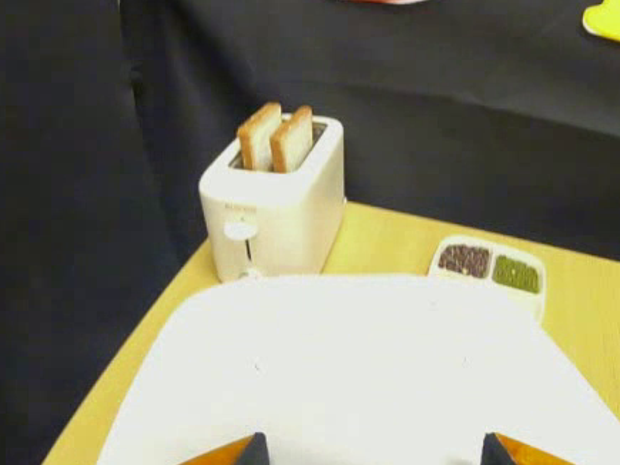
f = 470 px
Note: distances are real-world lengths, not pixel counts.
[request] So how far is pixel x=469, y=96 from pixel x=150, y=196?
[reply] Approximately 57 centimeters
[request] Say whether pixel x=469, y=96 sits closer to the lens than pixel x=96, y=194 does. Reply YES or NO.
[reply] YES
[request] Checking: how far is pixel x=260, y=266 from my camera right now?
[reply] Approximately 49 centimeters
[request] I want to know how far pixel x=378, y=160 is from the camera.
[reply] Approximately 68 centimeters
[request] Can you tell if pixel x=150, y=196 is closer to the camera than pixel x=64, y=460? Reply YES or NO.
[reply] NO
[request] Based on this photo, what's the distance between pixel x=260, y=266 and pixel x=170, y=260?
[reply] Approximately 46 centimeters
